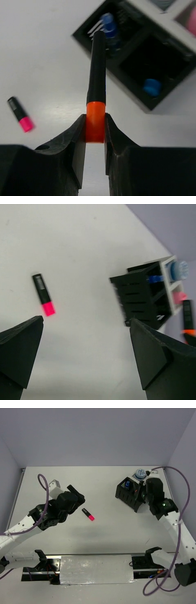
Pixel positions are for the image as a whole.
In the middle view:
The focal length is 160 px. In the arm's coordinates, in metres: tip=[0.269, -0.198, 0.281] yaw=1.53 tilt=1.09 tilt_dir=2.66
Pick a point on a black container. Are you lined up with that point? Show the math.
Black container: at (134, 295)
Spot straight below the gripper: (13, 314)
Error right in the image: about 0.317 m
Error up in the image: about 0.058 m
Image right, in the arm's axes = (cos(yaw), sin(yaw)) = (cos(1.53), sin(1.53)) = (0.041, 0.999)
Image up, in the arm's axes = (-sin(yaw), cos(yaw)) = (-0.999, 0.041)
Move = error right * image right + error up * image up = 0.317 * (0.041, 0.999) + 0.058 * (-0.999, 0.041) = (-0.045, 0.319) m
Goal = tip + move = (0.269, -0.198) + (-0.045, 0.319) = (0.224, 0.121) m
Distance to move = sqrt((-0.045)^2 + 0.319^2) = 0.322 m
Lined up (within 0.02 m)? 0.322 >= 0.02, so no
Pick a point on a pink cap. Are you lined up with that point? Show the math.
Pink cap: at (48, 309)
Spot straight below the gripper: (13, 314)
Error right in the image: about 0.076 m
Error up in the image: about 0.014 m
Image right, in the arm's axes = (cos(yaw), sin(yaw)) = (cos(1.53), sin(1.53)) = (0.041, 0.999)
Image up, in the arm's axes = (-sin(yaw), cos(yaw)) = (-0.999, 0.041)
Move = error right * image right + error up * image up = 0.076 * (0.041, 0.999) + 0.014 * (-0.999, 0.041) = (-0.011, 0.076) m
Goal = tip + move = (0.269, -0.198) + (-0.011, 0.076) = (0.258, -0.122) m
Distance to move = sqrt((-0.011)^2 + 0.076^2) = 0.077 m
Lined up (within 0.02 m)? 0.077 >= 0.02, so no
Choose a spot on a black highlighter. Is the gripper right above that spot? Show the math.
Black highlighter: at (188, 319)
Spot straight below the gripper: (13, 314)
Error right in the image: about 0.308 m
Error up in the image: about -0.006 m
Image right, in the arm's axes = (cos(yaw), sin(yaw)) = (cos(1.53), sin(1.53)) = (0.041, 0.999)
Image up, in the arm's axes = (-sin(yaw), cos(yaw)) = (-0.999, 0.041)
Move = error right * image right + error up * image up = 0.308 * (0.041, 0.999) + (-0.006) * (-0.999, 0.041) = (0.019, 0.307) m
Goal = tip + move = (0.269, -0.198) + (0.019, 0.307) = (0.288, 0.109) m
Distance to move = sqrt(0.019^2 + 0.307^2) = 0.308 m
Lined up (within 0.02 m)? 0.308 >= 0.02, so no
